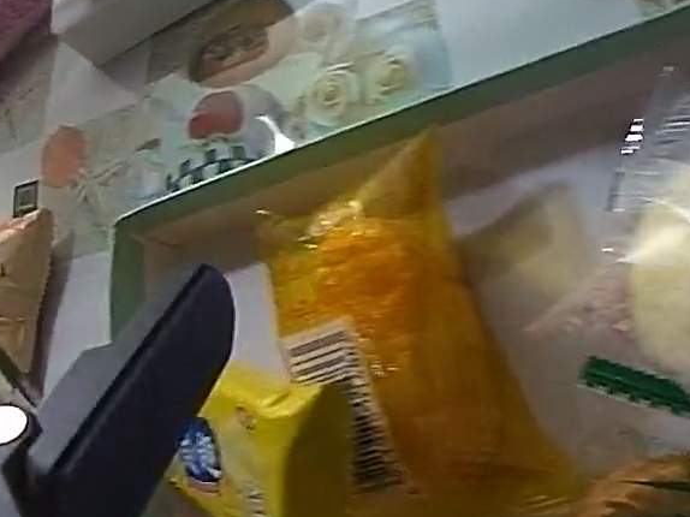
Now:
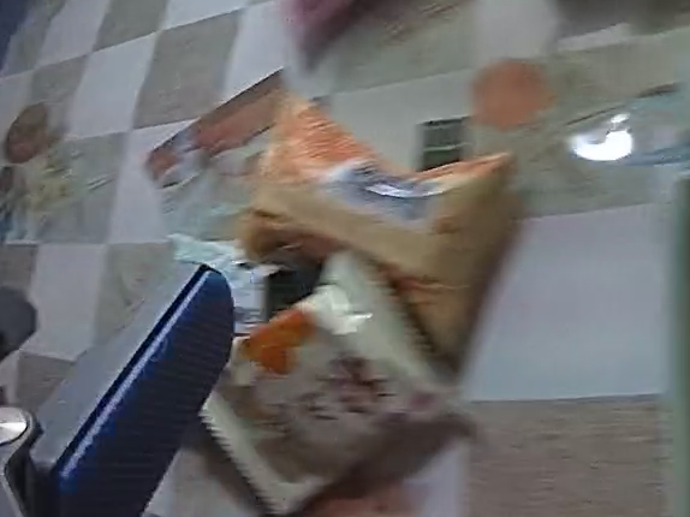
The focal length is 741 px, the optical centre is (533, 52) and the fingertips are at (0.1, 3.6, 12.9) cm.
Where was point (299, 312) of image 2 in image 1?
out of view
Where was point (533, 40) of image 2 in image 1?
[82, 108]
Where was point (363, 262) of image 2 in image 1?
out of view
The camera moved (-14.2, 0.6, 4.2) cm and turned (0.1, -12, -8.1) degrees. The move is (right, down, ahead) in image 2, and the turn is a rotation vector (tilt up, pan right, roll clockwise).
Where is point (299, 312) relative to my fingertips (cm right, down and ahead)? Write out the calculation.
In image 1: out of view, so can't triangulate
Estimated depth ~ 21.5 cm
Right of the camera ~ -7.4 cm
Down from the camera ~ 8.2 cm
From the fingertips = (right, down, depth) - fingertips = (-7.4, 8.2, 21.5) - (0.1, 3.6, 12.9) = (-7.5, 4.6, 8.6) cm
Would the fingertips close on that exact spot? no
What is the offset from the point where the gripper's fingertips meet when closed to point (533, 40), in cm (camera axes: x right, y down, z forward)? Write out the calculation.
In image 1: (82, 108)
Lens distortion: too large to triangulate
Estimated depth ~ 28.3 cm
Right of the camera = (x - centre x) * depth / focal length = (533 - 533) * 28.3 / 741 = 0.0 cm
Down from the camera = (y - centre y) * depth / focal length = (40 - 52) * 28.3 / 741 = -0.5 cm
From the fingertips = (right, down, depth) - fingertips = (0.0, -0.5, 28.3) - (0.1, 3.6, 12.9) = (-0.1, -4.1, 15.4) cm
Would the fingertips close on that exact spot? no
